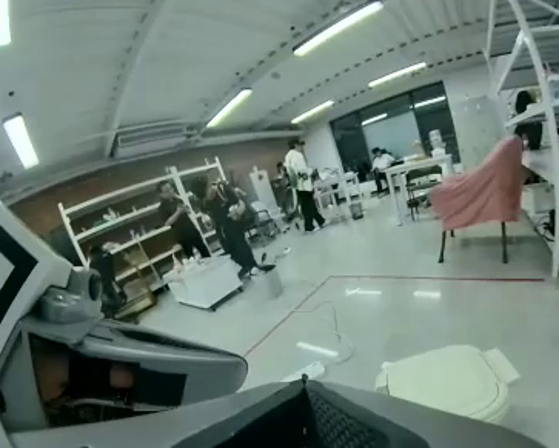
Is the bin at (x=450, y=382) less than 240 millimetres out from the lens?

no

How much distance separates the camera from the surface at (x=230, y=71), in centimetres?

331.5 centimetres

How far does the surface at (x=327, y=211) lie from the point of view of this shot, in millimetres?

4673 millimetres

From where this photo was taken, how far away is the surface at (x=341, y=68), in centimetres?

404.1 centimetres

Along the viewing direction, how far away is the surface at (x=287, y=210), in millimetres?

5151 millimetres

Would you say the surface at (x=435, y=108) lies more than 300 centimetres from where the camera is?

yes

